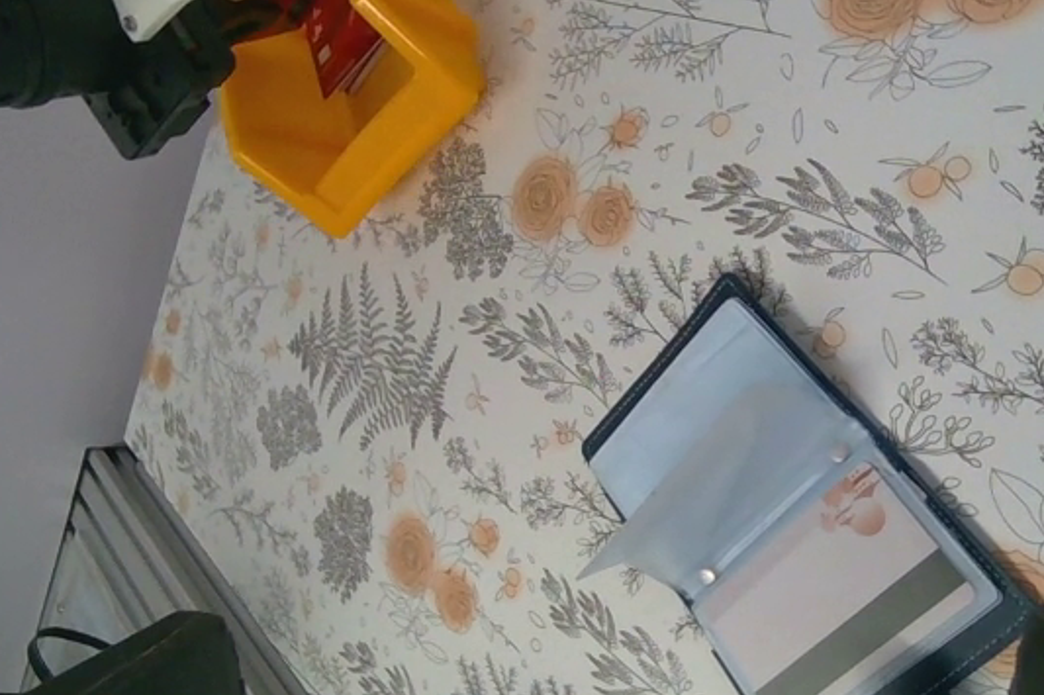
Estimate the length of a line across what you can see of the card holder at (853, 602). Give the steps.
Real span ~ 9.7 cm
Edge pixels: (712, 643), (900, 455)
Span in the image = sqrt((900 - 712)**2 + (643 - 455)**2) = 266 px
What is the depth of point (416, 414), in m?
0.441
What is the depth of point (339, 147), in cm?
45.9
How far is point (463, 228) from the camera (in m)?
0.429
